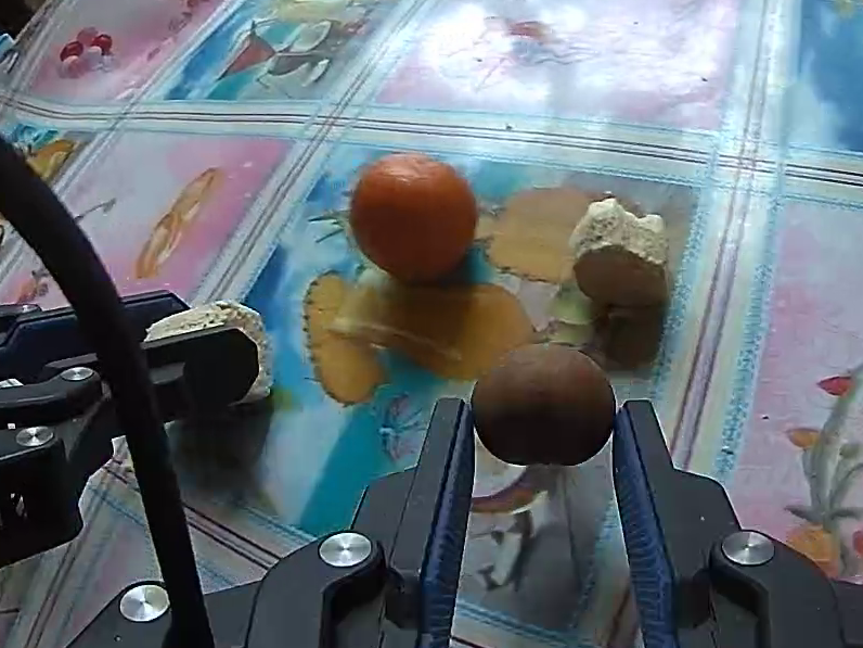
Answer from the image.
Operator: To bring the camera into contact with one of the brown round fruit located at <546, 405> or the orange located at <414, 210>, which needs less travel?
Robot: the brown round fruit
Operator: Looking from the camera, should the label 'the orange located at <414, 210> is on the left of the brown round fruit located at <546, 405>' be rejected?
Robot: no
